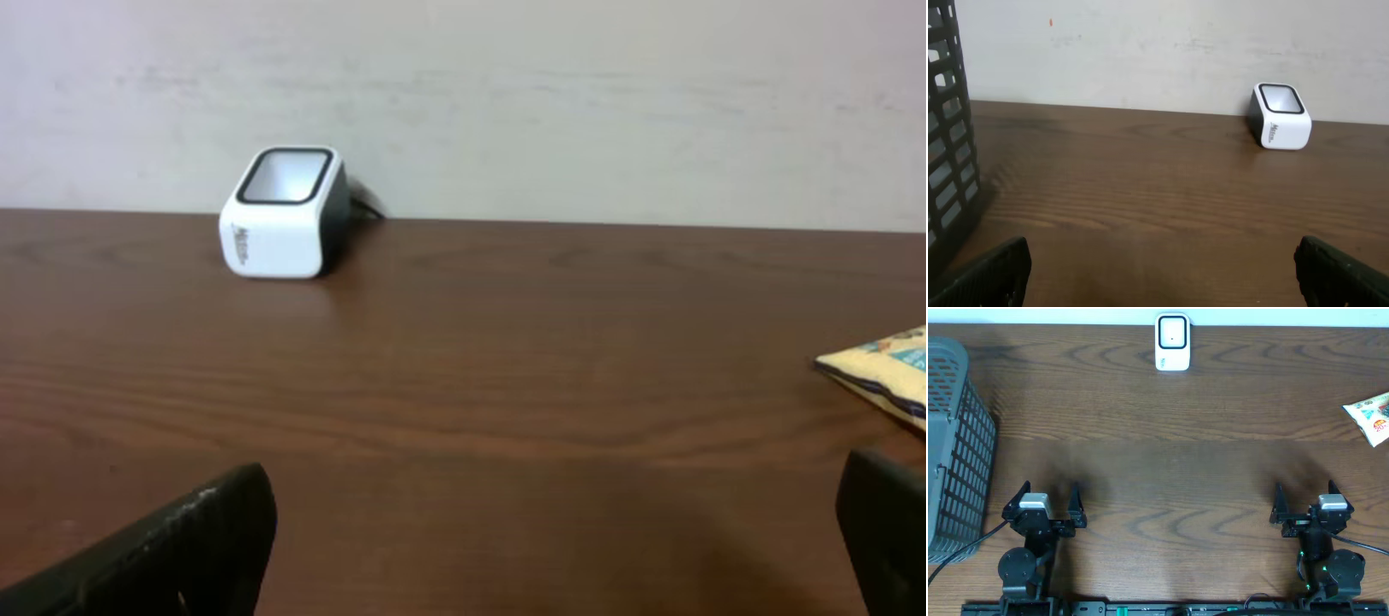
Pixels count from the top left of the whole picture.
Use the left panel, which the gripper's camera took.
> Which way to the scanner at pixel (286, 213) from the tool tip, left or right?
left
